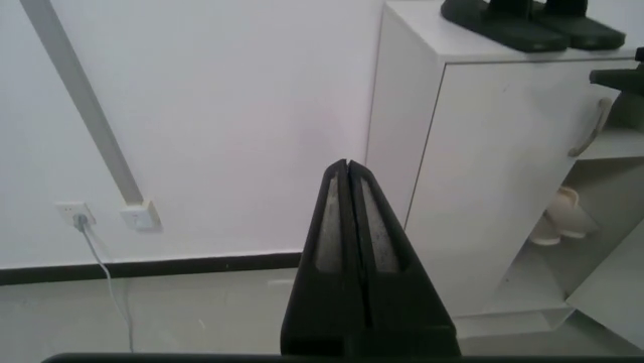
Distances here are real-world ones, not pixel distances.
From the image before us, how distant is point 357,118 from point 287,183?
7.97 inches

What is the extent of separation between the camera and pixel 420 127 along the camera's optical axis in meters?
0.384

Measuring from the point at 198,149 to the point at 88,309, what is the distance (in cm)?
51.4

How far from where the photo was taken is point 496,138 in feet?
1.263

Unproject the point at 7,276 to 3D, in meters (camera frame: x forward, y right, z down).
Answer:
(0.787, -0.761, 0.224)

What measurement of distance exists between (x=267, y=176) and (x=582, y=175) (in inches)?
25.18

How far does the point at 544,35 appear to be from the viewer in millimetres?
311

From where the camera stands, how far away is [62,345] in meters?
0.725

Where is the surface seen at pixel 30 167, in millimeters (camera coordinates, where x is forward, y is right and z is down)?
(618, -554, -33)

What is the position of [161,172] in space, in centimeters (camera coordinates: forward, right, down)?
(65.2, -31.8, -2.4)

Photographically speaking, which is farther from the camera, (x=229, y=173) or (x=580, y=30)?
(x=229, y=173)

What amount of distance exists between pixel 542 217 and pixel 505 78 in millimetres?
445

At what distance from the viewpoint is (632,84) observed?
0.294m

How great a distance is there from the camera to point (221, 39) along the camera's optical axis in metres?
0.517

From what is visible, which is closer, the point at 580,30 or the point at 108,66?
the point at 580,30

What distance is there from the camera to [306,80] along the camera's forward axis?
571 mm

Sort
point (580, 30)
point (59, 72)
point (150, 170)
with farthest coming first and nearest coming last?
point (150, 170) > point (59, 72) > point (580, 30)

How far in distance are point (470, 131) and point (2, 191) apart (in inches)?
33.52

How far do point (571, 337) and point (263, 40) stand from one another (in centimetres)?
97.9

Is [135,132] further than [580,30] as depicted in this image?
Yes

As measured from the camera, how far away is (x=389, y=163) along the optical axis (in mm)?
512

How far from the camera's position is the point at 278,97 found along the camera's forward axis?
1.917 feet

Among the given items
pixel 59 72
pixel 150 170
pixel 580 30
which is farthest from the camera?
pixel 150 170
